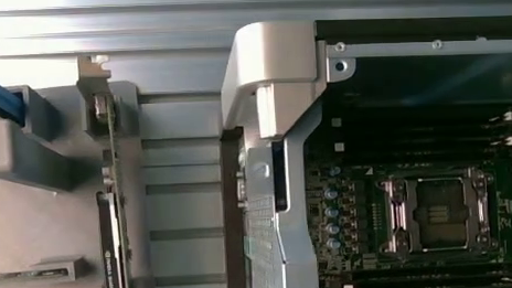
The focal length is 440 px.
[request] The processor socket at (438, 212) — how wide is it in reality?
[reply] 8.6 cm
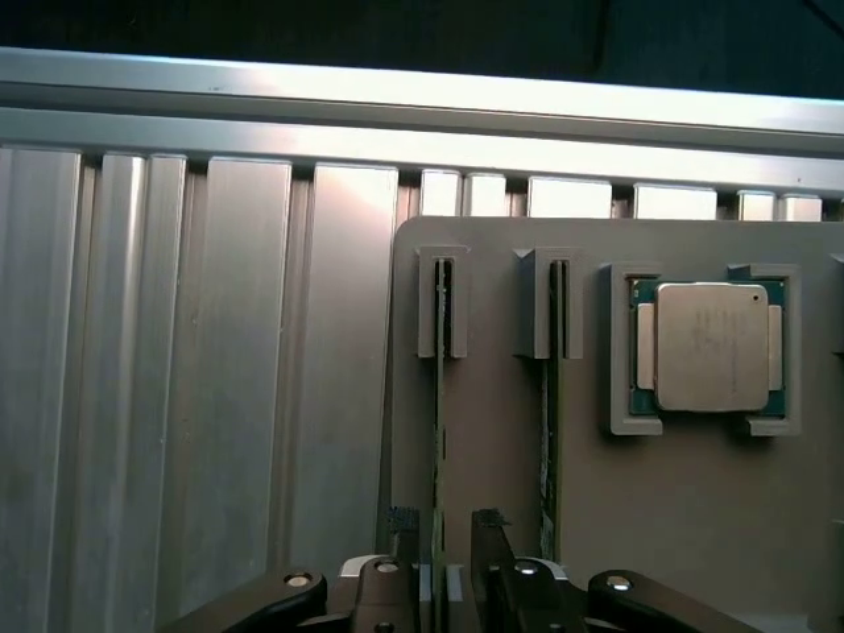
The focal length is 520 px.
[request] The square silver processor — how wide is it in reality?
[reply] 3.8 cm
